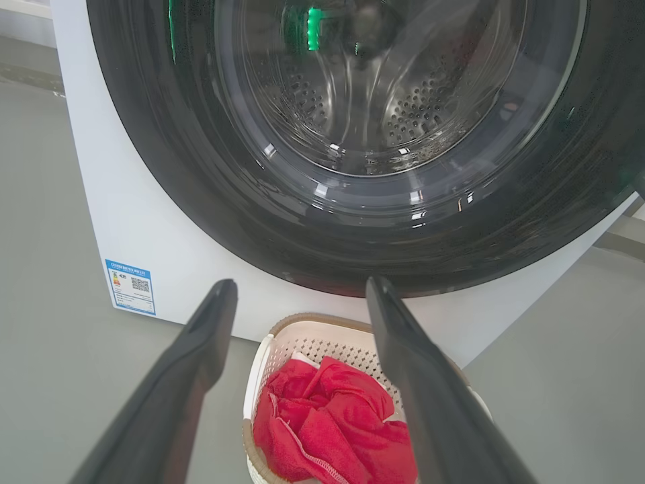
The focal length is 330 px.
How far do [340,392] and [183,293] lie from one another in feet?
0.884

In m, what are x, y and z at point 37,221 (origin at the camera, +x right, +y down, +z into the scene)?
(-0.551, -0.041, 0.588)

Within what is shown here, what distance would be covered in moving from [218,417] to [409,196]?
1.318 feet

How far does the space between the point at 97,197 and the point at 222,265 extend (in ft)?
0.573

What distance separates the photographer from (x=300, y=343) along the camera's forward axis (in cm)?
49.2

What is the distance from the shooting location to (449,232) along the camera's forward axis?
0.383 metres

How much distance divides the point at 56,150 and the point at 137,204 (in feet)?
1.913

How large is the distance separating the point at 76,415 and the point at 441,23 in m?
0.617

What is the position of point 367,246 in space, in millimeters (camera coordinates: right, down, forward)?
(53, 6, 397)

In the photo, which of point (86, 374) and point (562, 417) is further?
point (562, 417)

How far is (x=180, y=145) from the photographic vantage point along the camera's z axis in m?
0.317

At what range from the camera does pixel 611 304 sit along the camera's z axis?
3.617 ft

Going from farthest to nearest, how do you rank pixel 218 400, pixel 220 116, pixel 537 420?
pixel 537 420, pixel 218 400, pixel 220 116

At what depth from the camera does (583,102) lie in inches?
11.74

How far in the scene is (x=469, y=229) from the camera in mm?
376

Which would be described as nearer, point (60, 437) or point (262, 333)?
point (60, 437)

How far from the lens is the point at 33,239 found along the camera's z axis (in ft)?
1.832

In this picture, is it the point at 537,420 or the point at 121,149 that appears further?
the point at 537,420

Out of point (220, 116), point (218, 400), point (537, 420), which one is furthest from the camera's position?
point (537, 420)

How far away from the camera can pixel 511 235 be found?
0.359m

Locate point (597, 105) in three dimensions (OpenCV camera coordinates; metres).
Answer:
(0.239, -0.119, 0.293)

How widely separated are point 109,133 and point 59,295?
0.337m

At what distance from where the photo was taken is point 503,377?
70.3cm
